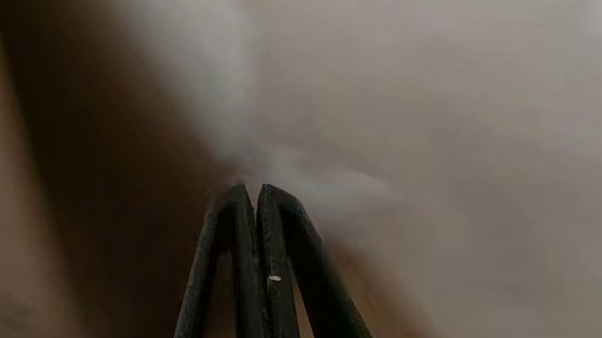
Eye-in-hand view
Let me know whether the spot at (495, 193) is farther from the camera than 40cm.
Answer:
no
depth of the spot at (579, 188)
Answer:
17.8cm
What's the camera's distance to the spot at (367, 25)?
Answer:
18.3cm
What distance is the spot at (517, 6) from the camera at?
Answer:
16.5cm
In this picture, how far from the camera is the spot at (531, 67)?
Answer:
17.0cm
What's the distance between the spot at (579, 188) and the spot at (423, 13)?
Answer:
6.7cm
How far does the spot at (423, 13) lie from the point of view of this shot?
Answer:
17.5cm
